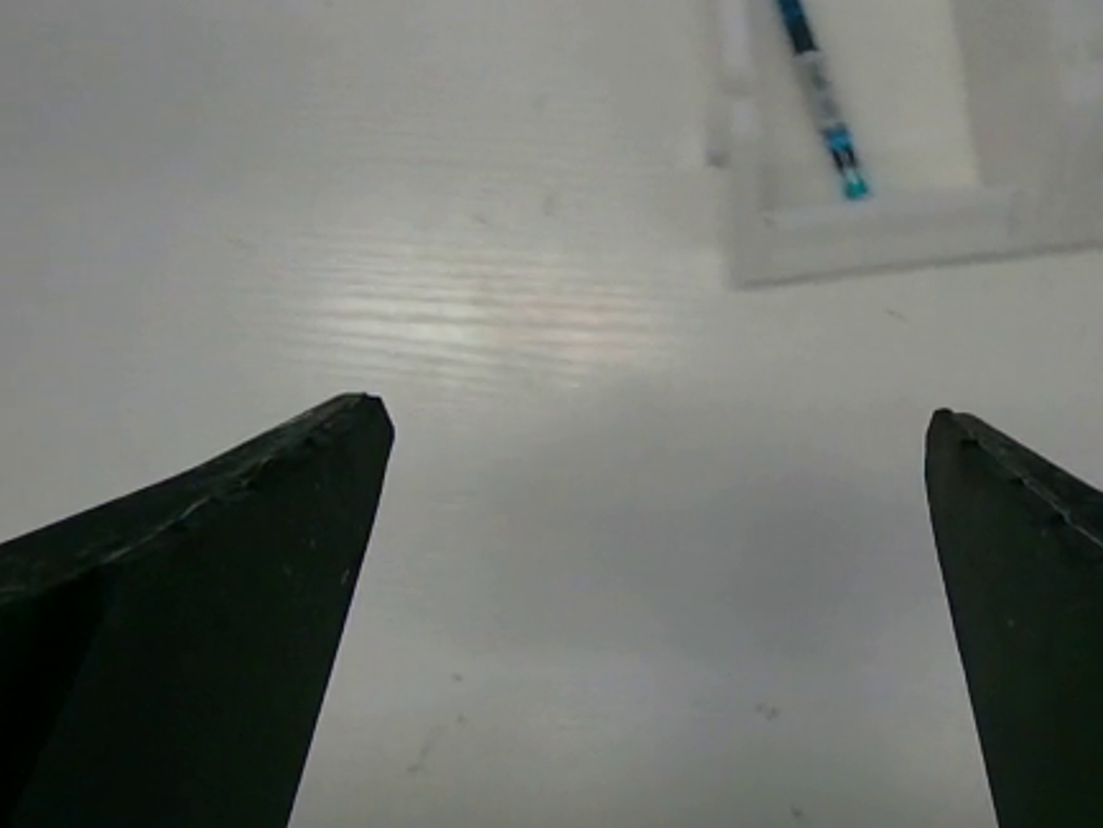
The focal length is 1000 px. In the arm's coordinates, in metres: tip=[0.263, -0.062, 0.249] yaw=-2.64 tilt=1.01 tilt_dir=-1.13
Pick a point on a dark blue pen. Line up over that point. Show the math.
Dark blue pen: at (806, 57)
Going straight down, the gripper lands at: (618, 432)
Offset right in the picture ≈ 0.069 m
Offset up in the picture ≈ 0.147 m
Picture right, in the arm's axes = (cos(yaw), sin(yaw)) = (cos(-2.64), sin(-2.64)) = (-0.877, -0.481)
Picture up, in the arm's axes = (-sin(yaw), cos(yaw)) = (0.481, -0.877)
Move = offset right * picture right + offset up * picture up = 0.069 * (-0.877, -0.481) + 0.147 * (0.481, -0.877) = (0.010, -0.162) m
Goal = tip + move = (0.263, -0.062) + (0.010, -0.162) = (0.273, -0.224) m
Length of the move = sqrt(0.010^2 + (-0.162)^2) = 0.162 m
Lined up to begin with (within 0.02 m)? 0.162 >= 0.02, so no
